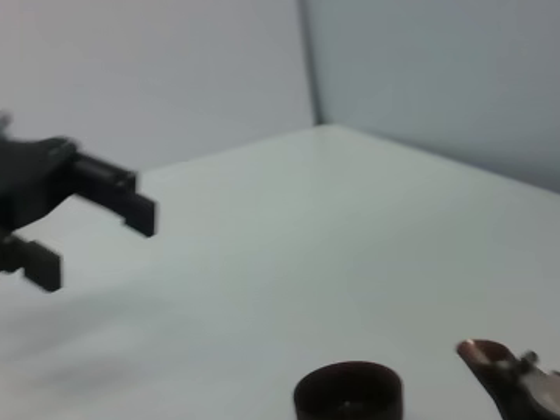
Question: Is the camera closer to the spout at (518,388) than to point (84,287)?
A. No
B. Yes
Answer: B. Yes

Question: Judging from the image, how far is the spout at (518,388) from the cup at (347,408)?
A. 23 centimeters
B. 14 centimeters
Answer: B. 14 centimeters

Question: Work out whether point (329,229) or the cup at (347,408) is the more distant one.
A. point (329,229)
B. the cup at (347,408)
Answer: A. point (329,229)

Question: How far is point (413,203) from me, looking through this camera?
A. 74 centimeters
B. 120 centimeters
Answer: A. 74 centimeters

